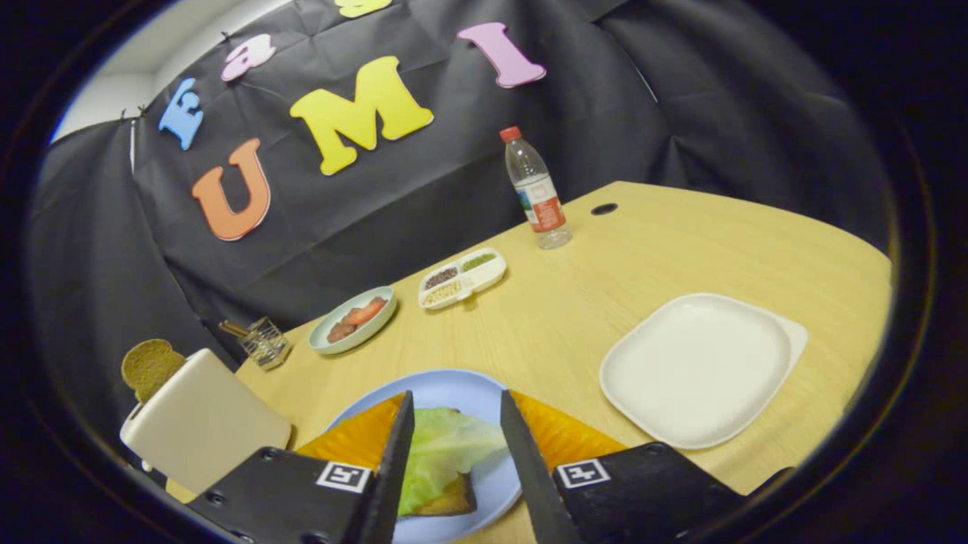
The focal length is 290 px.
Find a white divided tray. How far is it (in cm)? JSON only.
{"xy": [481, 276], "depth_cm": 50.7}
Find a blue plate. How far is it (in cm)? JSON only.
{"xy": [445, 388], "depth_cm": 25.2}
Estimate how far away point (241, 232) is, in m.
0.73
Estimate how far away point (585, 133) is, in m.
0.77
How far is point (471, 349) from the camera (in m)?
0.33
